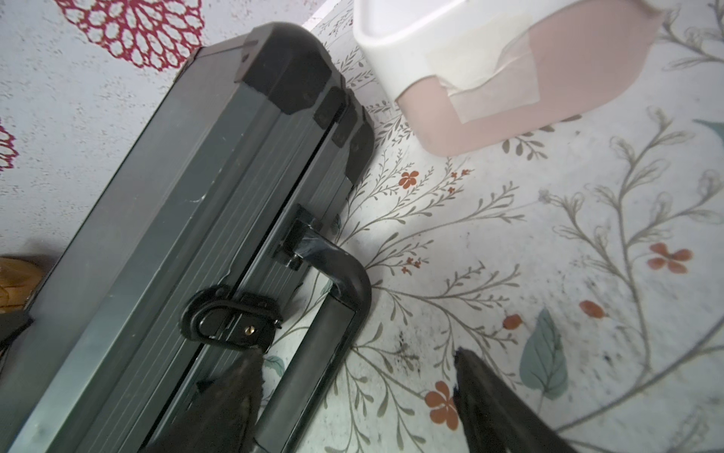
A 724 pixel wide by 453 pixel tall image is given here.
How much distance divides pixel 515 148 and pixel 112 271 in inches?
9.34

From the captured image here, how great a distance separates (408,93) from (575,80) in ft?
0.249

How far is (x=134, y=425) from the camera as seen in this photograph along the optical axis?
0.140 m

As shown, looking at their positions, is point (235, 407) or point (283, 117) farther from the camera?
point (283, 117)

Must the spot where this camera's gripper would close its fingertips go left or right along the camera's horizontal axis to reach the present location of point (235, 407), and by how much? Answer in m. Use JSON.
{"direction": "left", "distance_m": 0.042}

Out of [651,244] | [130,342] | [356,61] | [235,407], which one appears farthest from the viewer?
[356,61]

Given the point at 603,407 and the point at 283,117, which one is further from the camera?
the point at 283,117

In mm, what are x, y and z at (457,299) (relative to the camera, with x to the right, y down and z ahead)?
(54, 39, 137)

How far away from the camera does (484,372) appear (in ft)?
0.276

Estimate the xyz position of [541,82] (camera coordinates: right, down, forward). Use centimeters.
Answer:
(8.3, -5.9, 11.5)

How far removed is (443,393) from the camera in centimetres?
12.5

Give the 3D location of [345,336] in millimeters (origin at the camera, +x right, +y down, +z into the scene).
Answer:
(-8, 65, 154)

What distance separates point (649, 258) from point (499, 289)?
2.25 inches

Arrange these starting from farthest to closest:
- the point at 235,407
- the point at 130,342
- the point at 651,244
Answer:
the point at 130,342, the point at 651,244, the point at 235,407

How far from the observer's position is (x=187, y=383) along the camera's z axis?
153 millimetres

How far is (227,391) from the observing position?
7.8 cm

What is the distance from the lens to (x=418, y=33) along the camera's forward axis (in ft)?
0.323

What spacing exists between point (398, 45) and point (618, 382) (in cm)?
15.0

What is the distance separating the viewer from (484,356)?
122 mm

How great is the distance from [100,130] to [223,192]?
501mm

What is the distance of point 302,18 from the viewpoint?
402 mm

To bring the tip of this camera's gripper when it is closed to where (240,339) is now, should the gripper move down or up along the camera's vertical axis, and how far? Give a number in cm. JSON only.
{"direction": "down", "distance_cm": 1.9}

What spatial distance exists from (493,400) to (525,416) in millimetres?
10

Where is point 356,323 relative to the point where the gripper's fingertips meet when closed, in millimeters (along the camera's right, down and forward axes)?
(-2, 7, 59)

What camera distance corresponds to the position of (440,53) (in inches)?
4.09

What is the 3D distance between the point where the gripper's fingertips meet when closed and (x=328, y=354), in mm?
66

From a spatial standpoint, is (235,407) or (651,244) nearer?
(235,407)
